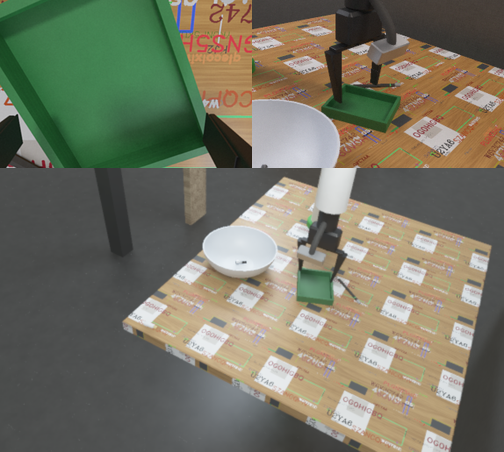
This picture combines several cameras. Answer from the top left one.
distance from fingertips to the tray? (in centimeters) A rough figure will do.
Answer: Roughly 4 cm
